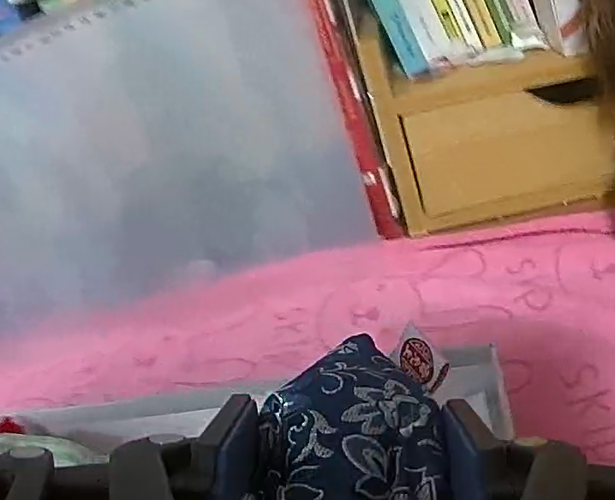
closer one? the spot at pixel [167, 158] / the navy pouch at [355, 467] The navy pouch at [355, 467]
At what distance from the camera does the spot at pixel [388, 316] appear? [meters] About 0.333 meters
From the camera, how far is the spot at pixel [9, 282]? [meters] About 0.411 meters
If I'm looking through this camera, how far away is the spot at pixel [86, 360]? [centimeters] About 38.7 centimeters
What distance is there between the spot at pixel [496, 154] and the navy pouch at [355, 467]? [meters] About 0.287 meters
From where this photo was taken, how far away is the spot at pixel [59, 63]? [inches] About 14.5 inches
